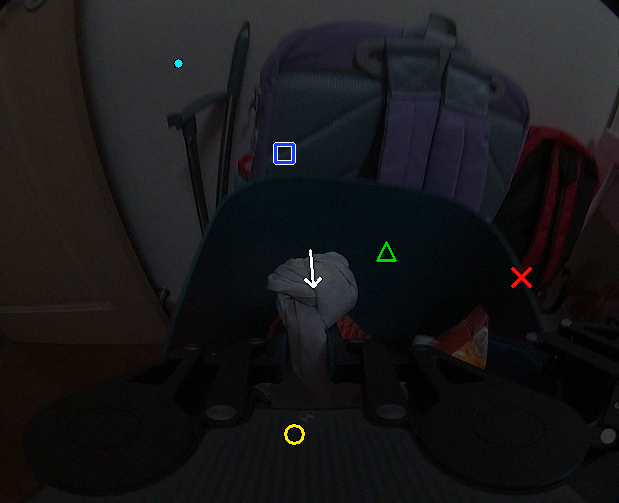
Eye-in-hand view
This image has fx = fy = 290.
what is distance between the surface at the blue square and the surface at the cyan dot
~272 mm

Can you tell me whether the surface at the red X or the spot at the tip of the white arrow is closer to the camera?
The spot at the tip of the white arrow, by the look of it.

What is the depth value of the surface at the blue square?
The surface at the blue square sits about 263 mm away.

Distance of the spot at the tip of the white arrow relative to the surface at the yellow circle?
Straight line: 82 mm.

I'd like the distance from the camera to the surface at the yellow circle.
Estimated at 52 mm.

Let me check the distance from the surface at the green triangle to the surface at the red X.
Somewhere around 133 mm.

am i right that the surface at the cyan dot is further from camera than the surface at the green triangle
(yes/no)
yes

